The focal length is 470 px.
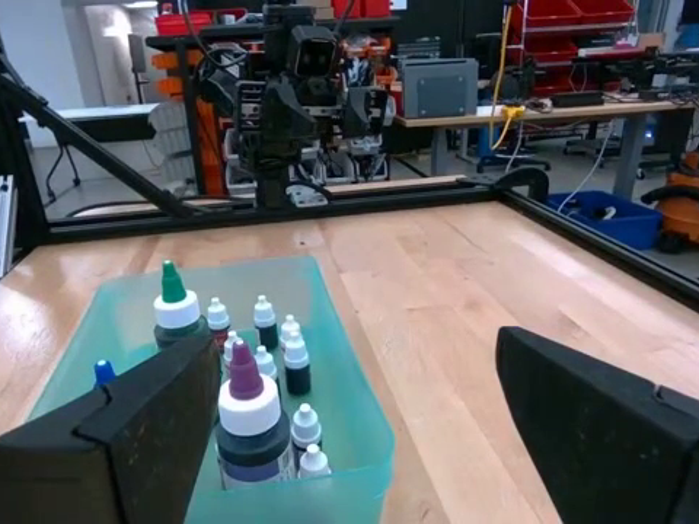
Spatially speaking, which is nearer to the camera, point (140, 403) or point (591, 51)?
point (140, 403)

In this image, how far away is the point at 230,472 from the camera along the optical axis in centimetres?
20.6

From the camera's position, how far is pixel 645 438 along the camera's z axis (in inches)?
2.65

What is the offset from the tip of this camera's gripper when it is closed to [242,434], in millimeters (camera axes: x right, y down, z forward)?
(-49, 56, 91)

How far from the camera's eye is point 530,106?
249.5 centimetres

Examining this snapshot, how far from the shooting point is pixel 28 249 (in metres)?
0.66

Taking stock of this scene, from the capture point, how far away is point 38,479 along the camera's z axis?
4.3cm

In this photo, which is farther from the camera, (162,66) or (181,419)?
(162,66)

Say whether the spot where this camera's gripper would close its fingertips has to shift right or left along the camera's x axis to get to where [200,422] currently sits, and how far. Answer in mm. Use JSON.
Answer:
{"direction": "left", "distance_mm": 31}

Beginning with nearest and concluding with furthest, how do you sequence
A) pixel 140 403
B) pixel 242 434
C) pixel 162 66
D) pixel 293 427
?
pixel 140 403
pixel 242 434
pixel 293 427
pixel 162 66

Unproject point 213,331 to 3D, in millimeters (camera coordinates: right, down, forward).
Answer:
(-118, 59, 396)

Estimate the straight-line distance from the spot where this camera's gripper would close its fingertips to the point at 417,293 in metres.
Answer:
0.39

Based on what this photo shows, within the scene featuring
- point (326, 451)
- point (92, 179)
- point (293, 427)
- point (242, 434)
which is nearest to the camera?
point (242, 434)

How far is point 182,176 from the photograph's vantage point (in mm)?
2789

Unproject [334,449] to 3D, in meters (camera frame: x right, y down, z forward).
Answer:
(-0.010, 0.119, 0.298)

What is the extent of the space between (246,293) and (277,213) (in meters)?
0.30

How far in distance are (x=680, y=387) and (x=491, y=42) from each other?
3692 millimetres

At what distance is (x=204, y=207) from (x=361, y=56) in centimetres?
178.8

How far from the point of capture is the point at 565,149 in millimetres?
4433

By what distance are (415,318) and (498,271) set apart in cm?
14.0

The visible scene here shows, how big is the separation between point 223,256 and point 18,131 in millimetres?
339

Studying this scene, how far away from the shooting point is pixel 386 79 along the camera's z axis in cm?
233.5

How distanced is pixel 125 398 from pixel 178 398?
1.2cm

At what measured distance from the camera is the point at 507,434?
0.31 metres

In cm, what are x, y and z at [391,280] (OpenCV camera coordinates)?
(4.5, 2.0, 52.9)

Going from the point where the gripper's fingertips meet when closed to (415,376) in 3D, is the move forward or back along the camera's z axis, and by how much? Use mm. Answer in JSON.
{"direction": "forward", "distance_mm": 261}

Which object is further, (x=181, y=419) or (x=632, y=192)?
(x=632, y=192)
